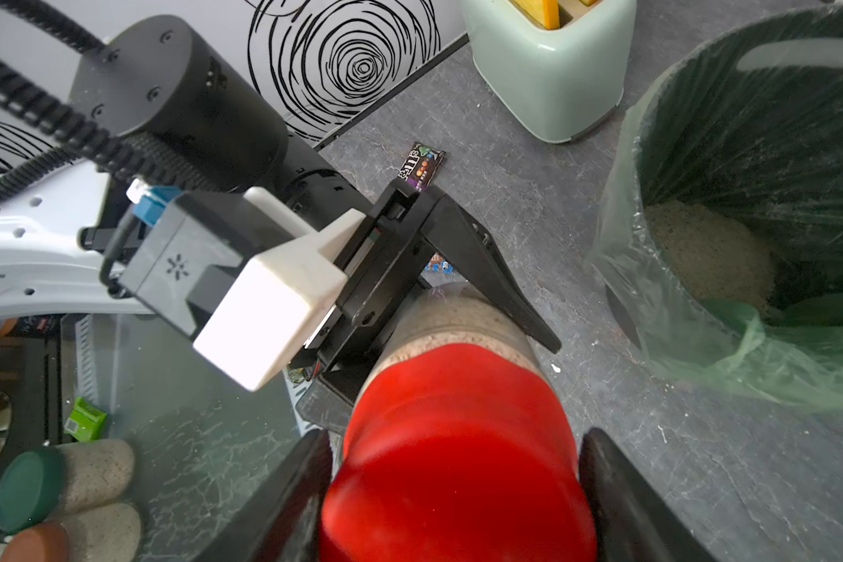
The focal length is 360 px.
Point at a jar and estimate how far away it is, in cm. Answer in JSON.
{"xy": [59, 480], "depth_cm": 45.5}
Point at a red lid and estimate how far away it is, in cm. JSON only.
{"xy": [456, 487], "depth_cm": 7.0}
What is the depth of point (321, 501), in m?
0.088
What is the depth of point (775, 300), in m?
0.343
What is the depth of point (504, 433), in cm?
7.4
